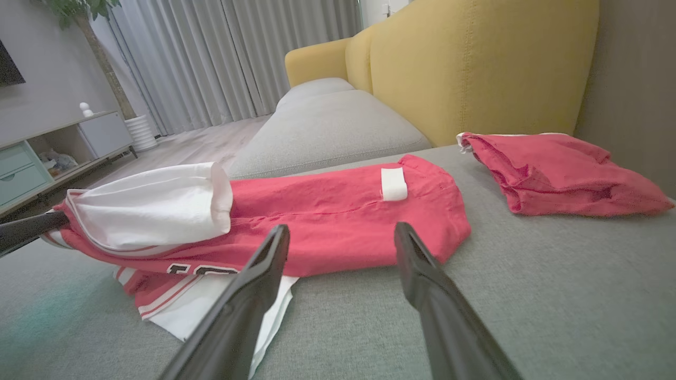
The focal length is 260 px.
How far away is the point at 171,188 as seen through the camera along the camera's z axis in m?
0.253

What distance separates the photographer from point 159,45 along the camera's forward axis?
3.061 m

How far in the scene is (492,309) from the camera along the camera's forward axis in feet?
0.605

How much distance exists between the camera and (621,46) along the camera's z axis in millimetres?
456

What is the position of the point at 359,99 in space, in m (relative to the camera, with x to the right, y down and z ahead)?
(0.089, -0.480, 1.115)

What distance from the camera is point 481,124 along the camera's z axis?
22.27 inches

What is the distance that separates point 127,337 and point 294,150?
1.741ft

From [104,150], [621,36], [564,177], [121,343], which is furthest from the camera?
[104,150]

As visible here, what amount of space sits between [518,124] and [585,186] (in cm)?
39.6

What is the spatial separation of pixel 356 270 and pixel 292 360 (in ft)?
0.284

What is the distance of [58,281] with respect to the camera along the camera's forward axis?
295 mm

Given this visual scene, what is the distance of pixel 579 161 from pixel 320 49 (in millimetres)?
2695

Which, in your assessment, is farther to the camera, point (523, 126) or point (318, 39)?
point (318, 39)

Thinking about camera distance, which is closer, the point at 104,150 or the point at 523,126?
the point at 523,126

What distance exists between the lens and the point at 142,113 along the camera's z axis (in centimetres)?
323.4

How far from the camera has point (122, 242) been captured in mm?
224

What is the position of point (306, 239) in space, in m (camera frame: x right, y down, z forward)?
(-0.030, 0.026, 0.242)

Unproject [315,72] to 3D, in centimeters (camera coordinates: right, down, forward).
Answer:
(-23.3, -136.9, 255.5)

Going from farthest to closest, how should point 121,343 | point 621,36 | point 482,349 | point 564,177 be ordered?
point 621,36, point 564,177, point 121,343, point 482,349

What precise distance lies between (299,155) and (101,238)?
46.9 centimetres

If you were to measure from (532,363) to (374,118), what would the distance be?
0.728m

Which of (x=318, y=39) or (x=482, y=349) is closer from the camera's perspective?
(x=482, y=349)

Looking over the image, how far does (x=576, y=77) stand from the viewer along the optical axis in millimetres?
520
